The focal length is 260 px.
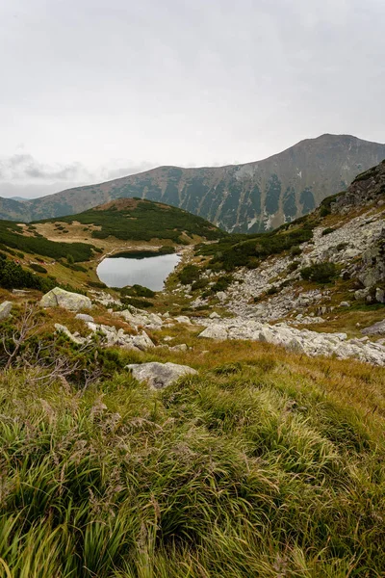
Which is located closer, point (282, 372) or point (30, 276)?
point (282, 372)

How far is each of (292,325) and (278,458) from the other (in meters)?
17.2

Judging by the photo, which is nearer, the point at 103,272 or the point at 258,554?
the point at 258,554

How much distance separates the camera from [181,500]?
260 cm

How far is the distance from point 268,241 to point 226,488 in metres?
46.5

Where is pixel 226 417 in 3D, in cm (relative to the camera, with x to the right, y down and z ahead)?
(53, 199, 410)

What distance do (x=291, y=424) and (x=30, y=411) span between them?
3332 millimetres

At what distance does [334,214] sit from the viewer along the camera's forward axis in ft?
172

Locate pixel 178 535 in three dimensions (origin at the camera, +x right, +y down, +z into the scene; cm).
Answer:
(-13, 224, 241)

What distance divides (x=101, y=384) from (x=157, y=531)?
3218 mm

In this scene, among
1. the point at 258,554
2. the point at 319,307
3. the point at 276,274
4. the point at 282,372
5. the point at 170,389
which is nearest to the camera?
the point at 258,554

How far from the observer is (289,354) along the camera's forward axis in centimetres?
923

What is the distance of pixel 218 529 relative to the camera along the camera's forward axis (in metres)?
2.29

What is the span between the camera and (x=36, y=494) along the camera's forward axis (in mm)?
2182

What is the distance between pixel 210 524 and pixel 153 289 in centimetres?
4114

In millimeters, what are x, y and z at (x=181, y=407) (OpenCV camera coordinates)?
(-176, 1873, 4207)

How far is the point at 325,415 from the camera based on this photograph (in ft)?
14.3

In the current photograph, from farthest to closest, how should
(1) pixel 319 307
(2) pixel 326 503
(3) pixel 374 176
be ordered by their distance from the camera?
(3) pixel 374 176 > (1) pixel 319 307 > (2) pixel 326 503

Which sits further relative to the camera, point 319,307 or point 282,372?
point 319,307

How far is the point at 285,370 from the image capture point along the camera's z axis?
6.59 metres

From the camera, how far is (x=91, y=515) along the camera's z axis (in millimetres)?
2135

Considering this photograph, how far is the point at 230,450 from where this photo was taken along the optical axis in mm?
3117

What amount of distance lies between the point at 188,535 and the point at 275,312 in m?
23.4
